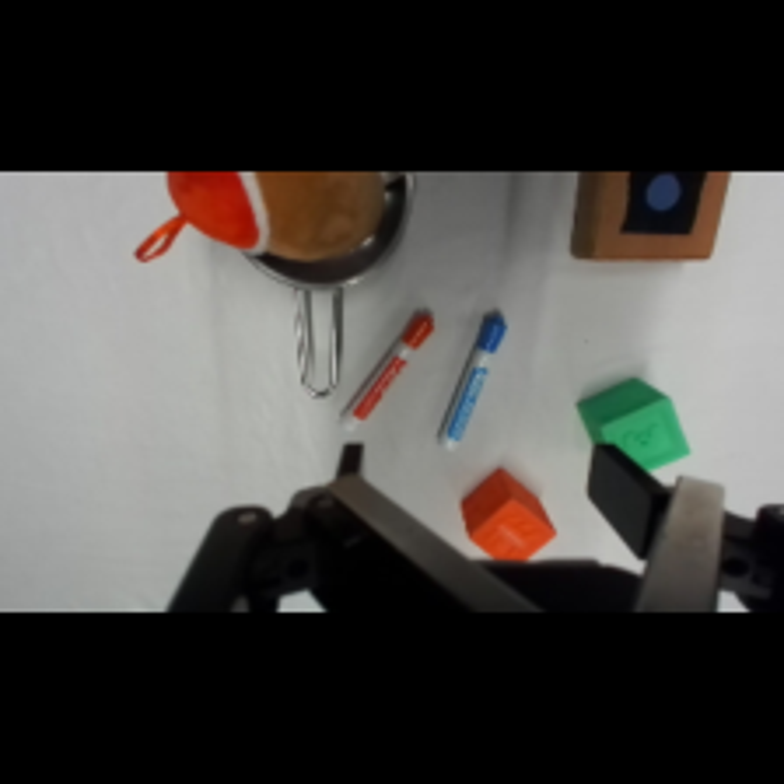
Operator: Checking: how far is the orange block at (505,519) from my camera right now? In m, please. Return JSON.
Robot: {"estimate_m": 0.36}
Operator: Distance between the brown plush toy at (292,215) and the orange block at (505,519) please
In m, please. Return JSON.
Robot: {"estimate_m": 0.29}
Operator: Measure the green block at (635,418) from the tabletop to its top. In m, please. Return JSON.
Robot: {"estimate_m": 0.05}
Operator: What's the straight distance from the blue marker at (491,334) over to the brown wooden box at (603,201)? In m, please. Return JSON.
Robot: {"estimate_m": 0.12}
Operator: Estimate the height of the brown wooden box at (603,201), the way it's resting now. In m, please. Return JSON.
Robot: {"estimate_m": 0.04}
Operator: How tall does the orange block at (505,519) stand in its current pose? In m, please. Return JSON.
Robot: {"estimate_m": 0.05}
